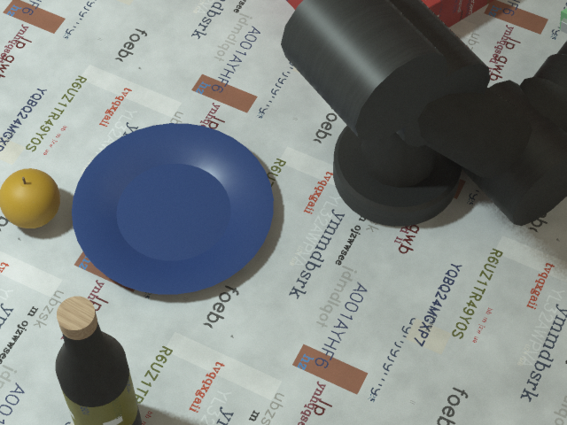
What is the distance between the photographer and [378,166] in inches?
50.43

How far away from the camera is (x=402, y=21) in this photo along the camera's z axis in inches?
43.15

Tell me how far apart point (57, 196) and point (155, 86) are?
0.625ft

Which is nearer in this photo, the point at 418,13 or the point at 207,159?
the point at 418,13

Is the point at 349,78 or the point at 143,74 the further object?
the point at 143,74

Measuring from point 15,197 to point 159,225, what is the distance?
0.483 feet

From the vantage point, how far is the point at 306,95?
1403 millimetres

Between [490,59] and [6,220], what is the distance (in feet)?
1.819

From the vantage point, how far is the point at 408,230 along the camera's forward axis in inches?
51.72

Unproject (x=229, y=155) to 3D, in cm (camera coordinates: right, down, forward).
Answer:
(-5.6, -6.0, 134.7)

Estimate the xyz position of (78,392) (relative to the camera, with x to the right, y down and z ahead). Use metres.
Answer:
(-0.170, 0.150, 1.068)

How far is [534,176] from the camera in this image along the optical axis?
1238mm

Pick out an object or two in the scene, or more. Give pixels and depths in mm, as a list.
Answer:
- plate (172,208): 1323 mm

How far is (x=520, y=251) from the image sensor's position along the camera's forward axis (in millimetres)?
1301

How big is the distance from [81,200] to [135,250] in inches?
3.07

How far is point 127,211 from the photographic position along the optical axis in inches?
52.00

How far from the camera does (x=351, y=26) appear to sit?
3.556 feet

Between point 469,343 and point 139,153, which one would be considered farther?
point 139,153
